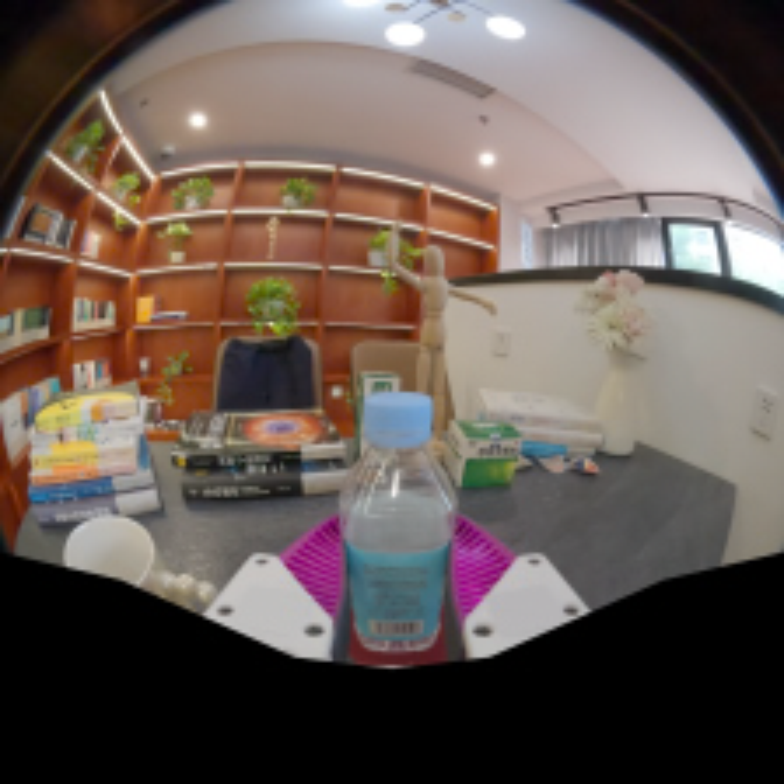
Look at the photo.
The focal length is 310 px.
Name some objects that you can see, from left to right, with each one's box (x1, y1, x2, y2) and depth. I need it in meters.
potted green plant: [158, 220, 192, 262], 1.598 m
potted green plant: [158, 350, 192, 406], 1.915 m
potted green plant: [172, 175, 214, 210], 1.536 m
book: [182, 458, 350, 500], 0.348 m
chair: [214, 336, 322, 410], 0.920 m
potted green plant: [245, 276, 301, 336], 2.017 m
potted green plant: [280, 178, 315, 210], 1.896 m
chair: [350, 340, 455, 420], 1.090 m
green white box: [354, 371, 402, 455], 0.420 m
potted green plant: [368, 231, 424, 294], 2.212 m
wooden mannequin: [385, 224, 497, 455], 0.418 m
book: [476, 388, 602, 434], 0.493 m
white flower vase: [595, 350, 640, 455], 0.485 m

